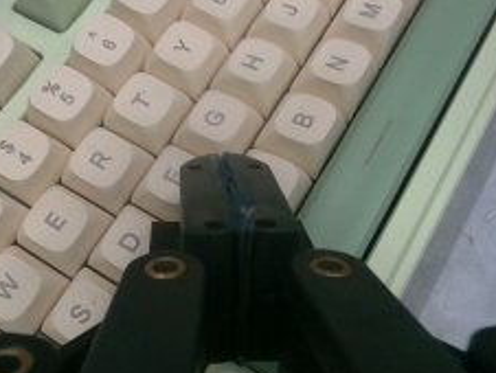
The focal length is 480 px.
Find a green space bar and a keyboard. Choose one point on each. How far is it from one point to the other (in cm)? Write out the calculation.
Green space bar: pixel (345, 209), depth ≈ 10.8 cm
Keyboard: pixel (330, 66), depth ≈ 12.0 cm
Difference in the image plane ≈ 3.7 cm
Depth difference = 12.0 − 10.8 = 1.2 cm
Straight-line distance = √(difference in the image plane² + depth difference²) = √(3.7² + 1.2²) = 3.9 cm
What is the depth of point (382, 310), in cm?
6.8
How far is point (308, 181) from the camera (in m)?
0.115
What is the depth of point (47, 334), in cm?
10.9
